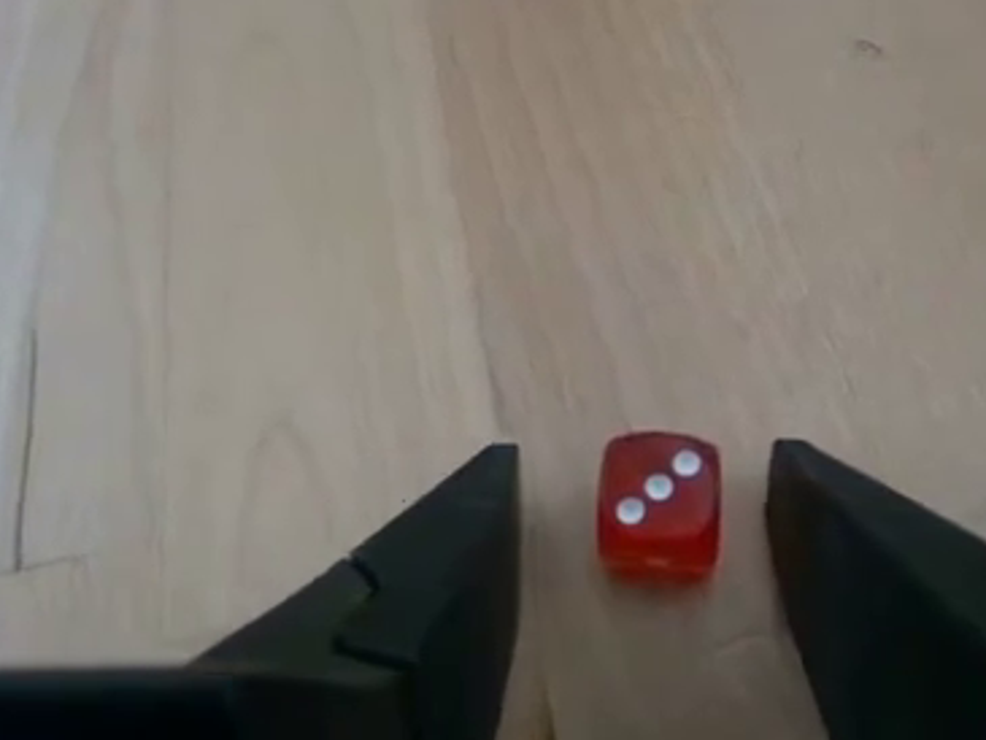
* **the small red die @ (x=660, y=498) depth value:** 0.10 m
